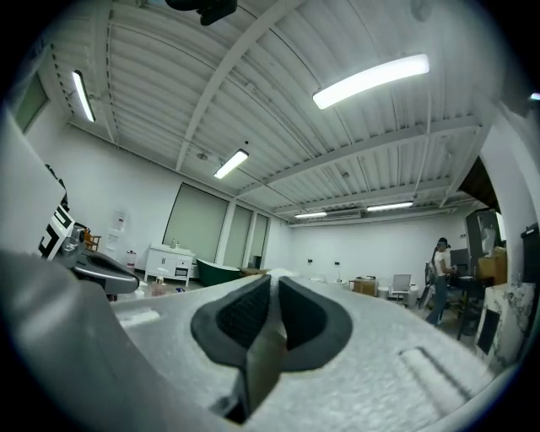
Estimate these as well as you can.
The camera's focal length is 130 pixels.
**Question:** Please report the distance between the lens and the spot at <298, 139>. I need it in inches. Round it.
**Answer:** About 73 inches

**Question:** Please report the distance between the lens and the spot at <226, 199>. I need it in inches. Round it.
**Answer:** About 158 inches

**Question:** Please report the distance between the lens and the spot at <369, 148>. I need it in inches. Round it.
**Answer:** About 59 inches

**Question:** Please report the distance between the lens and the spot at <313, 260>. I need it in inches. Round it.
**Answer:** About 193 inches

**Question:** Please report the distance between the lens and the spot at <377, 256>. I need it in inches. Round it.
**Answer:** About 132 inches

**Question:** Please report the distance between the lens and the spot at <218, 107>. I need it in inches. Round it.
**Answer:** About 56 inches

